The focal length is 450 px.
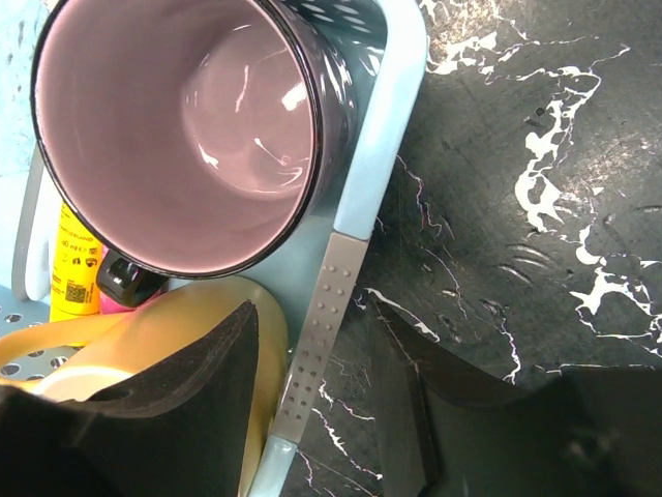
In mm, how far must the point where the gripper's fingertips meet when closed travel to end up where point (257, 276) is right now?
86

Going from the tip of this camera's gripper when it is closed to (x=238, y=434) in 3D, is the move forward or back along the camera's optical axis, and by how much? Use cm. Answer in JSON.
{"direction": "back", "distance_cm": 4.9}

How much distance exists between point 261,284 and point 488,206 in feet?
0.380

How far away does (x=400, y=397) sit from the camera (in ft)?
0.265

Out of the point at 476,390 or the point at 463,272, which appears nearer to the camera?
the point at 476,390

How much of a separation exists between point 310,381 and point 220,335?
48mm

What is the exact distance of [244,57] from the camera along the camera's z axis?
0.660 feet

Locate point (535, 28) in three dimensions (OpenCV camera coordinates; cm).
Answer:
(7.8, -8.5, 17.4)

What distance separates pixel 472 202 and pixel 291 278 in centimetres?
9.4

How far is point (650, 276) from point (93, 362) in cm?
21.9

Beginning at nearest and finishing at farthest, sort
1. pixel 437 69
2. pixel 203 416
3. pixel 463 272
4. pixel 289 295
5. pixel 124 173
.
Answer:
pixel 203 416 → pixel 124 173 → pixel 437 69 → pixel 463 272 → pixel 289 295

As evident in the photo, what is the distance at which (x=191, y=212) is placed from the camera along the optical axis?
0.567 ft

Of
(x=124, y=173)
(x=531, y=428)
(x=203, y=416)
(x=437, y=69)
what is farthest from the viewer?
(x=437, y=69)

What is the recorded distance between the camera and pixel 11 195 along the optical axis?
9.69 inches

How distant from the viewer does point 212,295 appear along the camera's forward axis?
0.193 meters

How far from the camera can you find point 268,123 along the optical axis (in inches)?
8.18

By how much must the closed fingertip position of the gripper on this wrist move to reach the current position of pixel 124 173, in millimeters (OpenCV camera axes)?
(-61, -46, 8)

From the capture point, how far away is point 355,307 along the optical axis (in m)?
0.228

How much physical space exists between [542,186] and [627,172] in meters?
0.032

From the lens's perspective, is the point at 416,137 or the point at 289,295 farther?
the point at 289,295

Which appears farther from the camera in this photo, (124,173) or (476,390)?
(124,173)

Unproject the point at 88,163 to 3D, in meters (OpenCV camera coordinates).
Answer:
(-0.079, -0.028, 0.144)

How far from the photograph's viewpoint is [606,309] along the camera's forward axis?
201mm

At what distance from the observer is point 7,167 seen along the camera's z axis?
0.220 meters

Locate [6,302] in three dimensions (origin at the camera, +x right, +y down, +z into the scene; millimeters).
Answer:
(-192, 32, 258)

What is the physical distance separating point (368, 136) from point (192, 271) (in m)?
0.068

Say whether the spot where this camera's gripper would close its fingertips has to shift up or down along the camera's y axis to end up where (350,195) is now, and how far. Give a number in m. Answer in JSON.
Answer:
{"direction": "up", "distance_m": 0.034}
